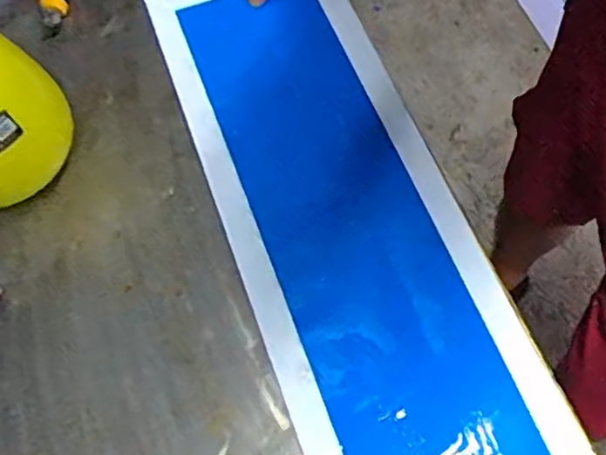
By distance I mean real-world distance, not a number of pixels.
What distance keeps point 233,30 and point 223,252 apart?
246mm

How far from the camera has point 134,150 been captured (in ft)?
1.950

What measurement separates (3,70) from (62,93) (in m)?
0.059

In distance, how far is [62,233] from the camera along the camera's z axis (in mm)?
564

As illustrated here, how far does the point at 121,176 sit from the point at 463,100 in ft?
3.555

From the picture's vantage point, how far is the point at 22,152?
1.812ft

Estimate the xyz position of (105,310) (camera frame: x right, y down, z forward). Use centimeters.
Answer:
(-16.4, 6.9, 54.6)

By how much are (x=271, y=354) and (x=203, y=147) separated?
0.698 feet

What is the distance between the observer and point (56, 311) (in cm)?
55.0

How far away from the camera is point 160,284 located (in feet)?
1.812

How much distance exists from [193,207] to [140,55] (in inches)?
7.04

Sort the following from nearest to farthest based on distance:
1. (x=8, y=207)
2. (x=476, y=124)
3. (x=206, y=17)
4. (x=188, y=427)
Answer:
(x=188, y=427) → (x=8, y=207) → (x=206, y=17) → (x=476, y=124)

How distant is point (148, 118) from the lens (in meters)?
0.608

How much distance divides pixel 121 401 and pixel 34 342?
3.49 inches

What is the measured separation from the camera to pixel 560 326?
4.133ft

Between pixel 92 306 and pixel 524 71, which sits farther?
pixel 524 71

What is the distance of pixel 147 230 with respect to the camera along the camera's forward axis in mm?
572

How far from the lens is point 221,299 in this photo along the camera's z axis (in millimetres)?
544

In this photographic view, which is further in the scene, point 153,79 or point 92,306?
point 153,79

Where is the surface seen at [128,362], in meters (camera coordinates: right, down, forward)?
(-0.141, 0.109, 0.534)

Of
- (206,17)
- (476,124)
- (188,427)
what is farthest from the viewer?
(476,124)

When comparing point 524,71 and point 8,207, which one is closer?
point 8,207

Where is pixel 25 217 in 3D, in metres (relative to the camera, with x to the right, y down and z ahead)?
(-0.242, -0.010, 0.578)
